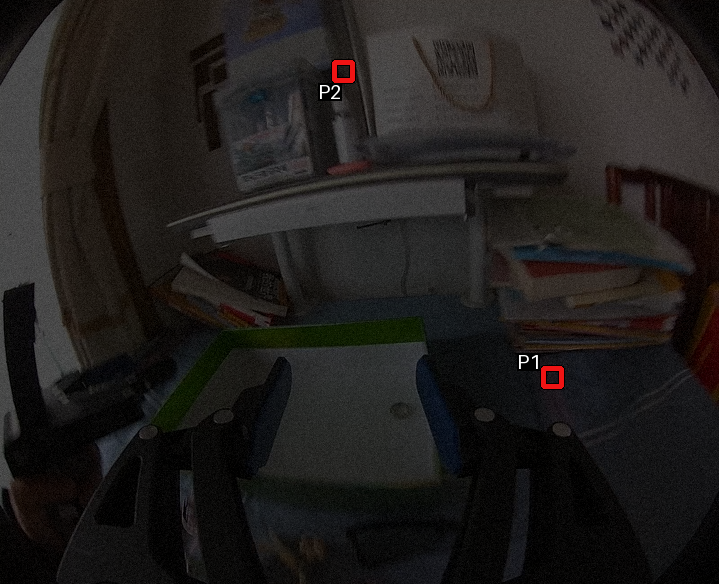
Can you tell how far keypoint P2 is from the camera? 368 mm
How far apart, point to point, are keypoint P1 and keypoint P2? 561 mm
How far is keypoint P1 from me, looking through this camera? 258 mm
